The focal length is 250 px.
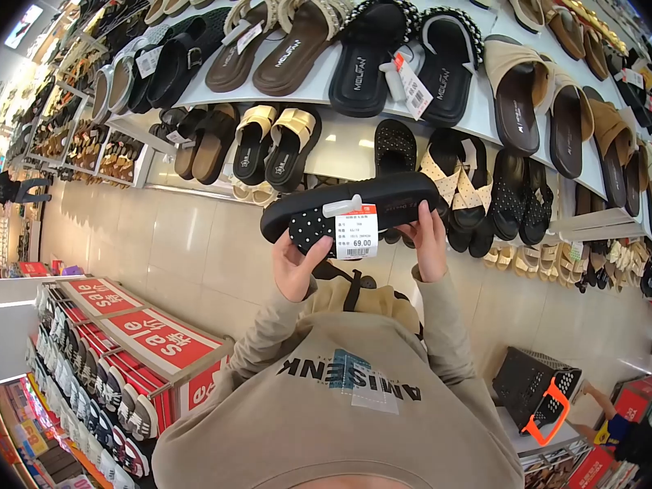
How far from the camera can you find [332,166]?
589 mm

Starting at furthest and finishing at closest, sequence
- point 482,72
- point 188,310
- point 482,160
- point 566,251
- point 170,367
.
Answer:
point 188,310, point 170,367, point 566,251, point 482,160, point 482,72

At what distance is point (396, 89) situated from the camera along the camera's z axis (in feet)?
0.780

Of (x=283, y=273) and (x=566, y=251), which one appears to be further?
(x=566, y=251)

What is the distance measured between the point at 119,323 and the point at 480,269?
2140mm

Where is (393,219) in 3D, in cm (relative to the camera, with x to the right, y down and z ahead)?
(9.4, -3.6, 34.4)

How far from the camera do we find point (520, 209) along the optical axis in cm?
46.4

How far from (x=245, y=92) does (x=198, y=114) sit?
43.8 centimetres

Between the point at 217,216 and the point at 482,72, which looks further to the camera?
the point at 217,216

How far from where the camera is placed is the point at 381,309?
0.506m

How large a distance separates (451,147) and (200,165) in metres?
0.639

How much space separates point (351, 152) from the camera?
1.956 ft

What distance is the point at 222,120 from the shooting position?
579 millimetres

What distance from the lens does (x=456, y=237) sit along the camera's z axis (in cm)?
79.7

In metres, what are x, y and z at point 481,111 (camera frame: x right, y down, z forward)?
(0.191, -0.167, 0.236)

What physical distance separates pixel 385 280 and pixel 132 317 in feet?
5.281

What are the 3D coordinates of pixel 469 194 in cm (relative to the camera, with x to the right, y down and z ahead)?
(31.2, -11.1, 47.6)

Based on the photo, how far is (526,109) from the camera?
211 mm

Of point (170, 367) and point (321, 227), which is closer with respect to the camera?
point (321, 227)

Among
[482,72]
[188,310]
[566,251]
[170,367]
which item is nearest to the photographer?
[482,72]

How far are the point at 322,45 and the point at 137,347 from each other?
4.610 feet

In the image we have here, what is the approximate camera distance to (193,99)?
0.295m

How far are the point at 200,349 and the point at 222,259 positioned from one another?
1.973 feet
